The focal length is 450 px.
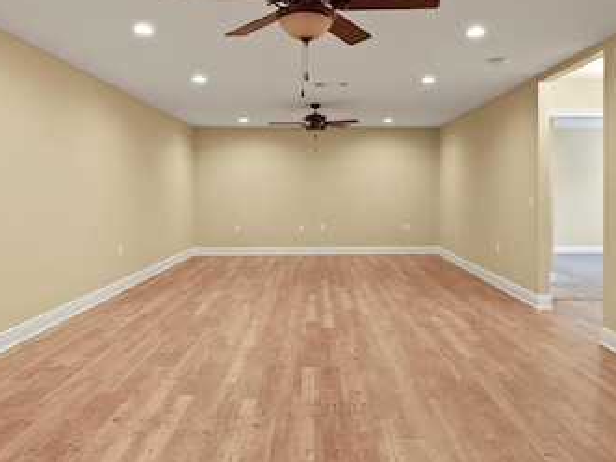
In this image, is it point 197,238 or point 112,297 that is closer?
point 112,297

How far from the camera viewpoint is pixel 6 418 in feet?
9.09

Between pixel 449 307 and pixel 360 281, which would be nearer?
pixel 449 307

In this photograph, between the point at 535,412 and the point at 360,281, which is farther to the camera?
the point at 360,281

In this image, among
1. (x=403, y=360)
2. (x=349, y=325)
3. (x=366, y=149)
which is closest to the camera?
(x=403, y=360)

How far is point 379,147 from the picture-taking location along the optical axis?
8.84 m

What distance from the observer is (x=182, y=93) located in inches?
230

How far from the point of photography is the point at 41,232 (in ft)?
14.0

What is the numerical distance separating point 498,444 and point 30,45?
15.0 feet

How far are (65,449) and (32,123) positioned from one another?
286 centimetres

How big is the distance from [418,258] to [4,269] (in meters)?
6.44

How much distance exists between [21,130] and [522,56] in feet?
14.7

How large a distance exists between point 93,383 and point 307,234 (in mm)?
6113

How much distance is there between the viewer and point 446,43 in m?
3.64

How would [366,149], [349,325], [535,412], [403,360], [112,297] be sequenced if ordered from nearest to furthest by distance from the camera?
1. [535,412]
2. [403,360]
3. [349,325]
4. [112,297]
5. [366,149]

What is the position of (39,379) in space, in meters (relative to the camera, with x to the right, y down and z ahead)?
(-1.77, 0.96, 3.30)

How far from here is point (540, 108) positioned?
4648 millimetres

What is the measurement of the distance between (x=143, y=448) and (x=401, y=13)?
3.03 metres

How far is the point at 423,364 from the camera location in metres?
3.41

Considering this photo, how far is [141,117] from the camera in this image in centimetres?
644

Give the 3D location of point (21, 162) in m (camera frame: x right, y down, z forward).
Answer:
(-2.41, -0.61, 3.95)

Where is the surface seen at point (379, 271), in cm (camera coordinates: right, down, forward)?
(116, 59, 720)

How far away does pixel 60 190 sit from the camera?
4537 mm
